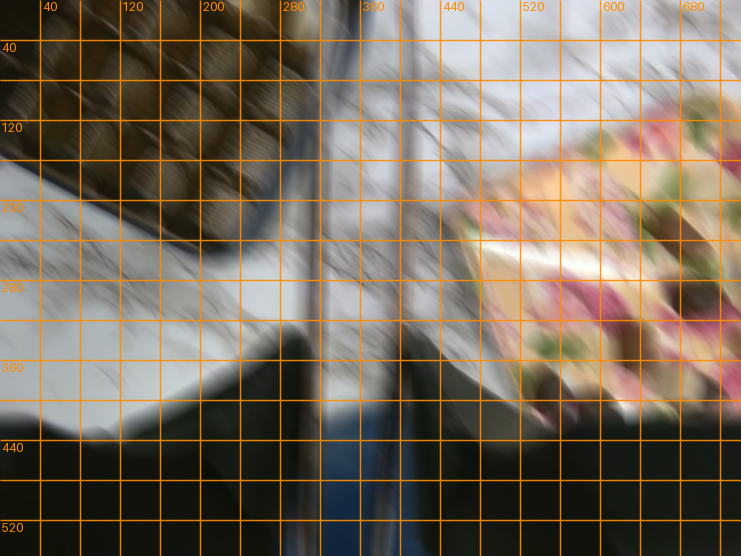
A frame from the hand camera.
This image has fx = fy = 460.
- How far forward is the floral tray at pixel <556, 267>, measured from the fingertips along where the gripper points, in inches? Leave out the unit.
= 5.2
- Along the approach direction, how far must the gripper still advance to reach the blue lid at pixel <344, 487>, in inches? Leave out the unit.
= 0.6
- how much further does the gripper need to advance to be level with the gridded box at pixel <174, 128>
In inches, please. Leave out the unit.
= 7.2
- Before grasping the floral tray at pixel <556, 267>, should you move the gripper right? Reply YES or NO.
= YES.
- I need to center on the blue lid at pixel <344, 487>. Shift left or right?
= left
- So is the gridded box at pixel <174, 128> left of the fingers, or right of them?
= left
